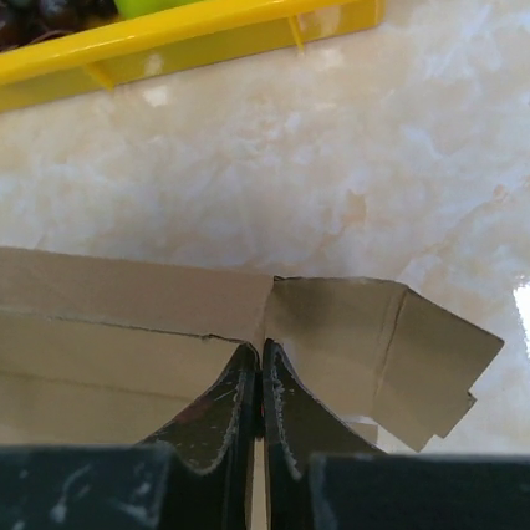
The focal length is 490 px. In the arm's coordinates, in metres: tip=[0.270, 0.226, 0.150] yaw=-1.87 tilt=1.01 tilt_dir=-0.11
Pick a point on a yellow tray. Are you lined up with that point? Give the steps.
Yellow tray: at (269, 16)
Going straight down, the gripper lands at: (329, 349)
Offset right in the picture ~ -0.019 m
Offset up in the picture ~ 0.165 m
Picture right, in the arm's axes = (cos(yaw), sin(yaw)) = (cos(-1.87), sin(-1.87)) = (-0.295, -0.956)
Picture up, in the arm's axes = (-sin(yaw), cos(yaw)) = (0.956, -0.295)
Move = offset right * picture right + offset up * picture up = -0.019 * (-0.295, -0.956) + 0.165 * (0.956, -0.295) = (0.163, -0.031) m
Goal = tip + move = (0.270, 0.226) + (0.163, -0.031) = (0.433, 0.195) m
Length of the move = sqrt(0.163**2 + (-0.031)**2) = 0.166 m
Lined up (within 0.02 m)? 0.166 >= 0.02, so no
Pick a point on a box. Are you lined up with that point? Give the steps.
Box: at (90, 371)
Going straight down, the gripper lands at: (329, 349)
Offset right in the picture ~ -0.108 m
Offset up in the picture ~ -0.011 m
Picture right, in the arm's axes = (cos(yaw), sin(yaw)) = (cos(-1.87), sin(-1.87)) = (-0.295, -0.956)
Picture up, in the arm's axes = (-sin(yaw), cos(yaw)) = (0.956, -0.295)
Move = offset right * picture right + offset up * picture up = -0.108 * (-0.295, -0.956) + (-0.011) * (0.956, -0.295) = (0.021, 0.106) m
Goal = tip + move = (0.270, 0.226) + (0.021, 0.106) = (0.291, 0.332) m
Length of the move = sqrt(0.021**2 + 0.106**2) = 0.108 m
Lined up (within 0.02 m)? 0.108 >= 0.02, so no
